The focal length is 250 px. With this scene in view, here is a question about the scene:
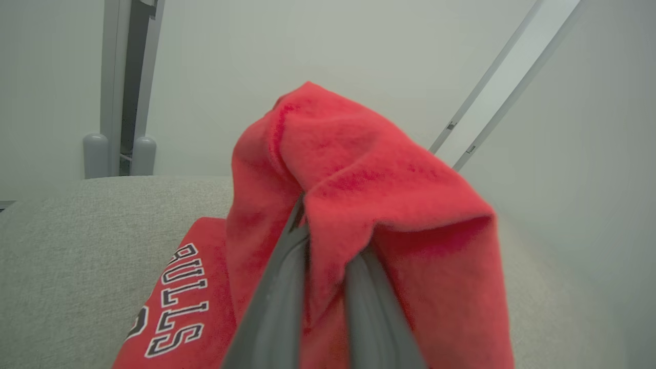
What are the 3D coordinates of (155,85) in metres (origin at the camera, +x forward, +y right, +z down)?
(0.450, -0.313, -0.179)

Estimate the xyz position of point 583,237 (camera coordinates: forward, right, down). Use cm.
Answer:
(67.3, 73.0, 15.3)

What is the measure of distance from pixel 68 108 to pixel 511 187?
1.21 m

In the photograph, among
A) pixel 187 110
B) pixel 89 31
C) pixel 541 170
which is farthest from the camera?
pixel 541 170

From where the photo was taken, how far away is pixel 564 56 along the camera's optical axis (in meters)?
0.76

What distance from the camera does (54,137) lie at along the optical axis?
1.362ft

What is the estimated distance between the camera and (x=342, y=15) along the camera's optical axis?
538 millimetres

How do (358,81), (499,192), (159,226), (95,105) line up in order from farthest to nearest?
(499,192), (358,81), (95,105), (159,226)

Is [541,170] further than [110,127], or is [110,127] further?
[541,170]

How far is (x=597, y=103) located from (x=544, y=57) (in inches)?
10.11

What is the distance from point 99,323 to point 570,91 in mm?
1146

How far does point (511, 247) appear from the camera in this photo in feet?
1.70

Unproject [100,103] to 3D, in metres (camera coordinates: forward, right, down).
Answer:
(0.423, -0.394, -0.140)

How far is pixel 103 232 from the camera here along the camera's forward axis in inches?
8.31

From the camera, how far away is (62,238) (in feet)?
0.64

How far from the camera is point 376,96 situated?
747 mm

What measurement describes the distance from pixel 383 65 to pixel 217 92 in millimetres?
439

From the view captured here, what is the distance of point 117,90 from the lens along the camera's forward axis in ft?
1.40

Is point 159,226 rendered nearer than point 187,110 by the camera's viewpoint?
Yes

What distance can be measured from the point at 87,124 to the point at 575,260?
1.21 meters

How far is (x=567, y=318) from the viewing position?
15.55 inches

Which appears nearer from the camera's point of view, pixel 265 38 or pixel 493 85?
pixel 265 38

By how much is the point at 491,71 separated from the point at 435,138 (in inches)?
12.54
